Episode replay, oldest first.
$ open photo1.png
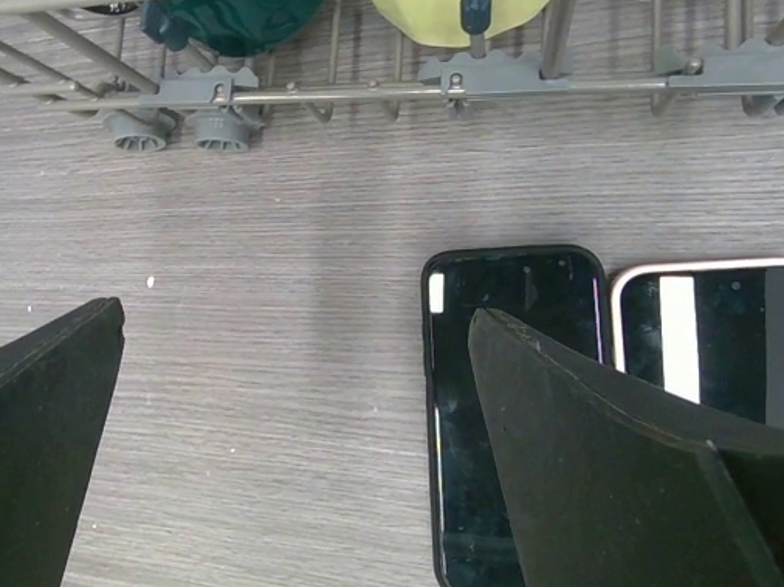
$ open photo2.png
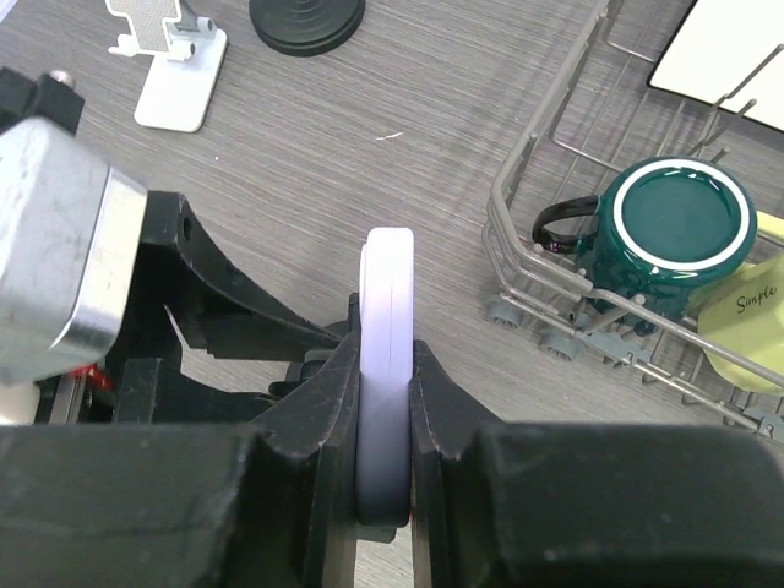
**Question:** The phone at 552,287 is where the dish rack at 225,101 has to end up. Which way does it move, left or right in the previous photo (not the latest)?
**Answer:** Right.

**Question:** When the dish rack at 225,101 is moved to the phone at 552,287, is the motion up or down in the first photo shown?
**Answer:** Down.

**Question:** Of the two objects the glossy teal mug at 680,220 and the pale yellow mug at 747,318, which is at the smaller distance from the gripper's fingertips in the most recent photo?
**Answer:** The glossy teal mug.

